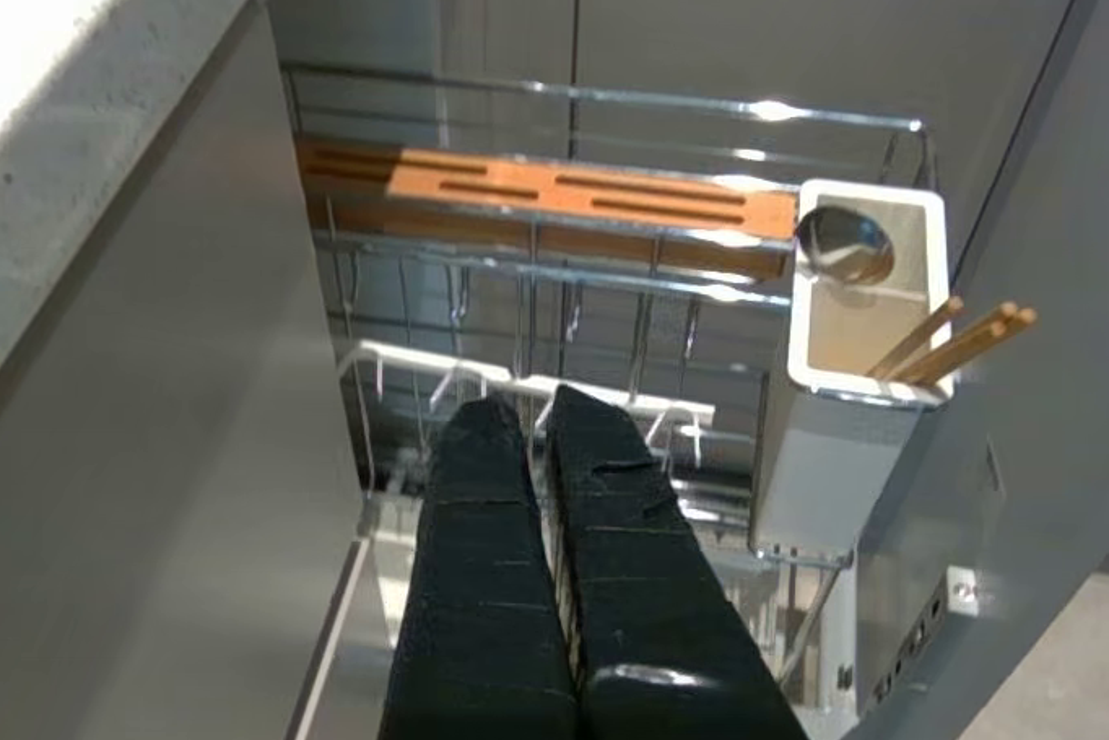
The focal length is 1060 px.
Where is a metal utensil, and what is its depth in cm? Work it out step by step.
Pixel: (846, 246)
Edge pixels: (796, 230), (893, 262)
Size in the image = sqrt((893 - 796)^2 + (262 - 230)^2) = 102 px
Physical size ≈ 5.3 cm
Depth = focal length * physical size / size in the image = 1060 * 5.3 / 102 = 55.1 cm
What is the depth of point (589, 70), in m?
0.771
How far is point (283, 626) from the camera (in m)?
0.506
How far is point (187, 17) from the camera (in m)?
0.279
